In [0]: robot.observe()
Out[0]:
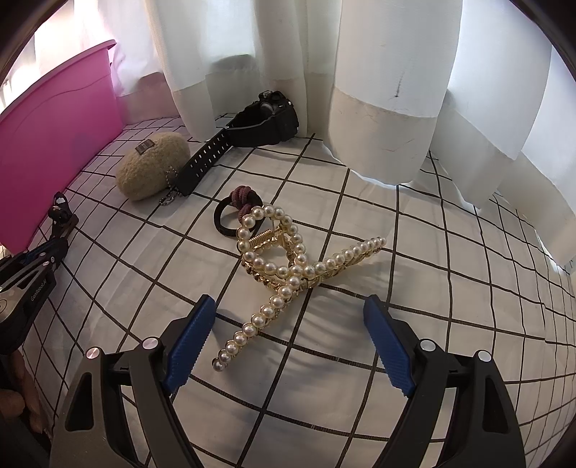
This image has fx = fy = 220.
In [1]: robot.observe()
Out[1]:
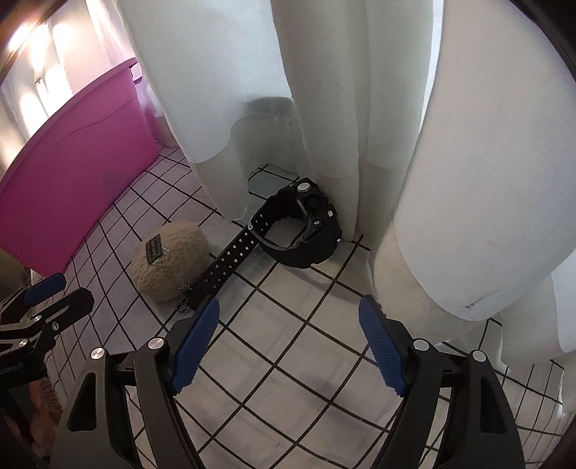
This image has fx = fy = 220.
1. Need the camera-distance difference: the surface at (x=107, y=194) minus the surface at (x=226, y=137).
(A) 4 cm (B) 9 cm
B
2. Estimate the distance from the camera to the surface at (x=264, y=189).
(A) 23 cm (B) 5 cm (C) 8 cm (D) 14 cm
A
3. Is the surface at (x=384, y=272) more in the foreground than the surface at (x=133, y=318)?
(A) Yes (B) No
A
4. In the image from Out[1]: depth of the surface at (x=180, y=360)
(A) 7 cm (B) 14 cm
A
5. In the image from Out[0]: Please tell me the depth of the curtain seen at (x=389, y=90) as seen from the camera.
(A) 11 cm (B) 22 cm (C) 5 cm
A
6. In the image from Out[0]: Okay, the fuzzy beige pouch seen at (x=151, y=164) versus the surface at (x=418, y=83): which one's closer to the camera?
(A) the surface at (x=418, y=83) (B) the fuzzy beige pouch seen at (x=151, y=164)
A
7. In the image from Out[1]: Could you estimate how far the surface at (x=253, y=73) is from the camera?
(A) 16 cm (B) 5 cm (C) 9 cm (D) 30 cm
A
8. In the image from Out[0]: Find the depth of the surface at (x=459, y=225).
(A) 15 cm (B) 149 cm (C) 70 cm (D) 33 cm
A
